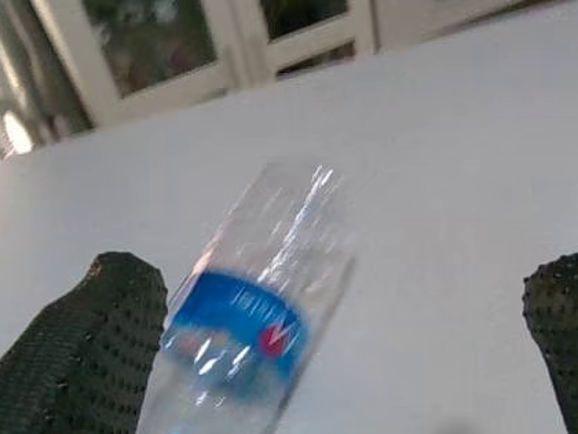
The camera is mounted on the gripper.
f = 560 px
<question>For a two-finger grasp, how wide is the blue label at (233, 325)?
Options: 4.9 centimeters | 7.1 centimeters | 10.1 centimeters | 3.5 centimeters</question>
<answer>4.9 centimeters</answer>
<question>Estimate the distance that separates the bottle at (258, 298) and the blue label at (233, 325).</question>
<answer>1.4 centimeters</answer>
